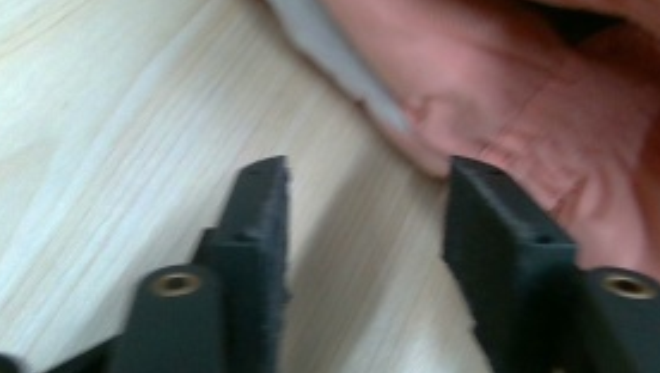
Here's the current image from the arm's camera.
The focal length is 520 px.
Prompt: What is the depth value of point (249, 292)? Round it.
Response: 3 in.

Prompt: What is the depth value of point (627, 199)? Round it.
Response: 4 in.

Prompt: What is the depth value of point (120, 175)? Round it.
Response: 5 in.

